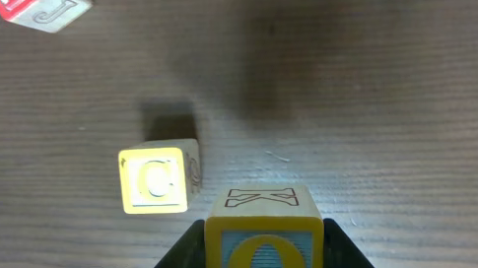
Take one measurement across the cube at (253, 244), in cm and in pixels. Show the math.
Physical span ≈ 2.8 cm
Edges: (205, 244), (322, 244)
Span in the image = 322 − 205 = 117 px
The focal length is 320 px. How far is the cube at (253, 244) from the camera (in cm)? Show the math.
Depth = focal length × physical span ÷ span in the image = 320 × 2.8 ÷ 117 = 7.7 cm
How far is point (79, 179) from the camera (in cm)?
17.9
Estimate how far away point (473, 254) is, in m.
0.170
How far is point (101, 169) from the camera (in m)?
0.178
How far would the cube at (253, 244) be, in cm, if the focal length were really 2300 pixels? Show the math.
Depth = focal length × physical span ÷ span in the image = 2300 × 2.8 ÷ 117 = 55.0 cm
